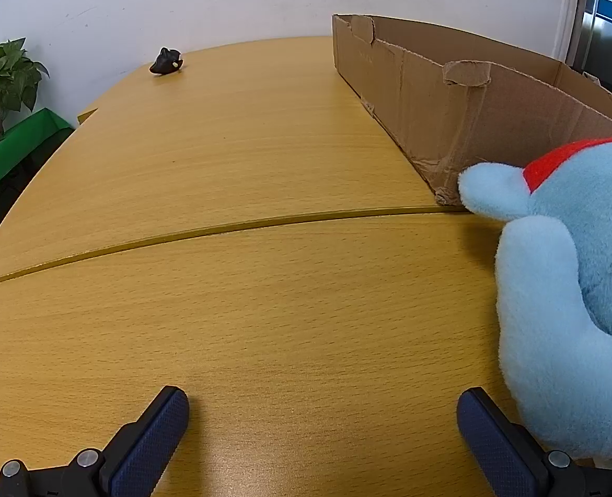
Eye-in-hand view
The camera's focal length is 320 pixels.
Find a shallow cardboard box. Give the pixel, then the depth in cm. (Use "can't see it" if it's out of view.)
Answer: (x=479, y=103), 13.2 cm
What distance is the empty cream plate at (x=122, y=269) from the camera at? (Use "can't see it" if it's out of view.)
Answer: can't see it
